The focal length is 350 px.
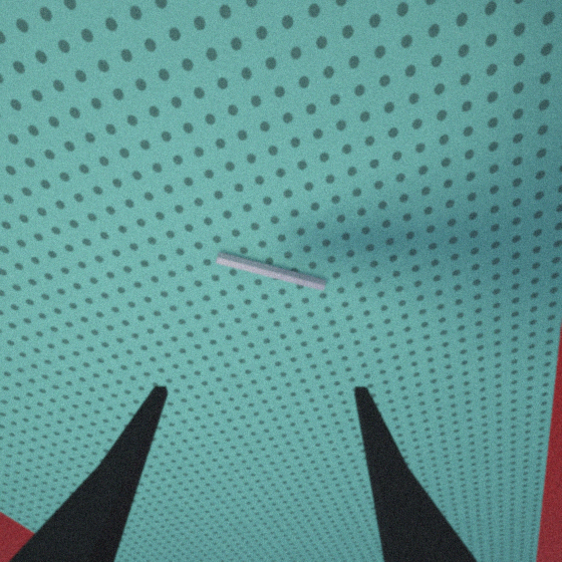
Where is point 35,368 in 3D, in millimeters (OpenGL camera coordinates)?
(-198, -71, -283)

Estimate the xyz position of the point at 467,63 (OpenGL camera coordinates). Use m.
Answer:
(0.094, 0.109, -0.177)

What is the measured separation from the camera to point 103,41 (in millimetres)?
169

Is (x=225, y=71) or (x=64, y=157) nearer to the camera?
(x=225, y=71)

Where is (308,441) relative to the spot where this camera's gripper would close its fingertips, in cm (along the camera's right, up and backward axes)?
(3.4, -11.9, -22.1)

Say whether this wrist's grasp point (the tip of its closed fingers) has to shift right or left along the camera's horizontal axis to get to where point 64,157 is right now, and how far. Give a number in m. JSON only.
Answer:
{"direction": "left", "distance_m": 0.114}

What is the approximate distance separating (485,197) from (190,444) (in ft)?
1.063

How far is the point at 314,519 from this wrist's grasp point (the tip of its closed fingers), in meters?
0.398

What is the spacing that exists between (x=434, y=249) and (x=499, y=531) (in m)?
0.447

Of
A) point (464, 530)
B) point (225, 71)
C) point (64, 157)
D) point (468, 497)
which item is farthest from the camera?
point (464, 530)

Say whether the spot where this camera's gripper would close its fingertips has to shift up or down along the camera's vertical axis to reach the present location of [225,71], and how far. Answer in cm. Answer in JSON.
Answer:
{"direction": "up", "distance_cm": 14.3}

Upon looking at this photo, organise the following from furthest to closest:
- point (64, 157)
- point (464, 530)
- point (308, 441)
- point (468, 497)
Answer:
point (464, 530), point (468, 497), point (308, 441), point (64, 157)

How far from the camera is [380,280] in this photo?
245 mm

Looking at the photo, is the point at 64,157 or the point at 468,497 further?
the point at 468,497

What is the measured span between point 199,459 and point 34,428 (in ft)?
0.505

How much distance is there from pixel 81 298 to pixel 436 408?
1.015 feet

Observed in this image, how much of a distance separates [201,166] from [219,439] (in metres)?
0.257

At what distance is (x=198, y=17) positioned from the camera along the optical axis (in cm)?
16.5

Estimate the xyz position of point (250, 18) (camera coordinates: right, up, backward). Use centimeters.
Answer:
(-1.4, 12.4, -16.5)

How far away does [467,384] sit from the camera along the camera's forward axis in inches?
11.96

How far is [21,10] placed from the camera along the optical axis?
16.2 centimetres

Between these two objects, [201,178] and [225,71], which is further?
[201,178]

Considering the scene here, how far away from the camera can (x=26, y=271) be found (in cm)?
23.5

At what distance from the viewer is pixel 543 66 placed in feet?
0.585

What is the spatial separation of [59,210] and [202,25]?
13.3 cm

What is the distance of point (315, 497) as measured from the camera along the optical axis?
1.307 ft

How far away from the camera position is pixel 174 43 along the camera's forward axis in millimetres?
170
